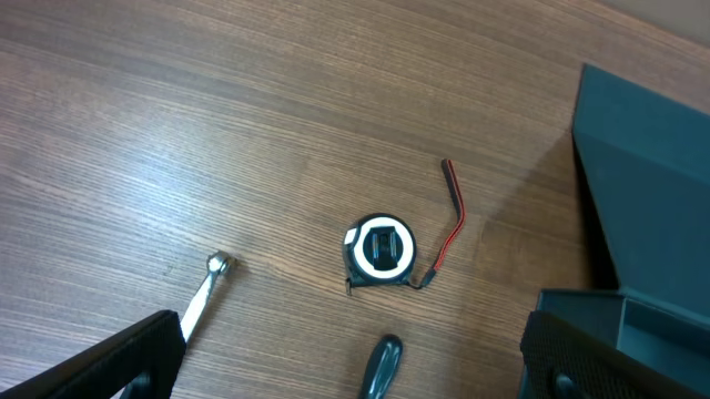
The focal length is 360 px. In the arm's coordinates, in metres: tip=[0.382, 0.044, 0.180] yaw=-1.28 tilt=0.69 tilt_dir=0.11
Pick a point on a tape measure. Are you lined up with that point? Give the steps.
Tape measure: at (378, 242)
Going straight down, the gripper lands at: (316, 296)
Gap right in the picture ≈ 0.041 m
Gap up in the picture ≈ 0.040 m
Picture right, in the arm's axes = (cos(yaw), sin(yaw)) = (cos(-1.28), sin(-1.28)) = (0.287, -0.958)
Picture up, in the arm's axes = (-sin(yaw), cos(yaw)) = (0.958, 0.287)
Move = gap right * picture right + gap up * picture up = 0.041 * (0.287, -0.958) + 0.040 * (0.958, 0.287) = (0.050, -0.028) m
New position = tip + move = (0.382, 0.044) + (0.050, -0.028) = (0.432, 0.016) m
Distance to move = sqrt(0.050^2 + (-0.028)^2) = 0.057 m
Lined up (within 0.02 m)? 0.057 >= 0.02, so no
